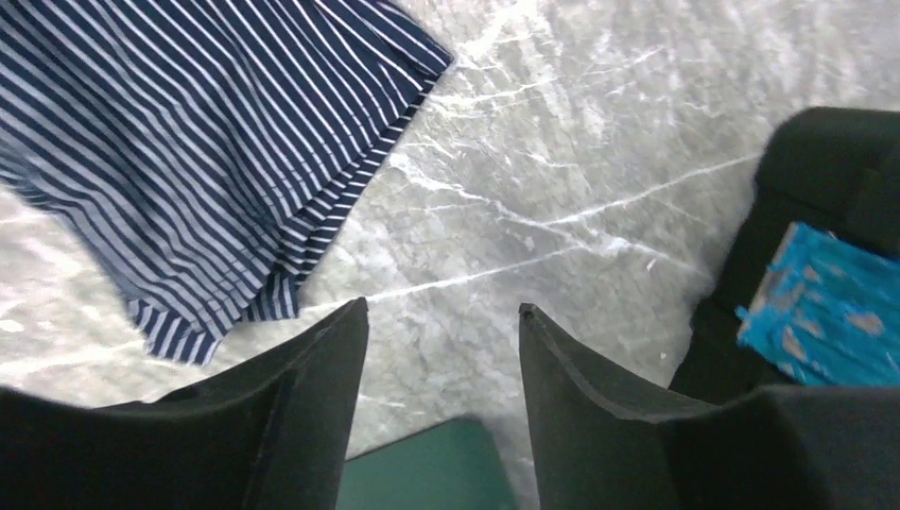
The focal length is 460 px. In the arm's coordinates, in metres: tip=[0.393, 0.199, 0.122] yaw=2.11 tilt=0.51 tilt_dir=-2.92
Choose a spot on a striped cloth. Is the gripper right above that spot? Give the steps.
Striped cloth: at (204, 116)
Where the gripper would land: (414, 212)
Gap right in the image ≈ -0.092 m
Gap up in the image ≈ 0.054 m
Image right, in the arm's axes = (cos(yaw), sin(yaw)) = (cos(2.11), sin(2.11)) = (-0.513, 0.858)
Image up, in the arm's axes = (-sin(yaw), cos(yaw)) = (-0.858, -0.513)
Move = gap right · image right + gap up · image up = -0.092 · (-0.513, 0.858) + 0.054 · (-0.858, -0.513) = (0.001, -0.107) m
Goal = tip + move = (0.393, 0.199) + (0.001, -0.107) = (0.394, 0.092) m
Length of the move = √(0.001² + (-0.107)²) = 0.107 m
Lined up (within 0.02 m)? 0.107 ≥ 0.02, so no
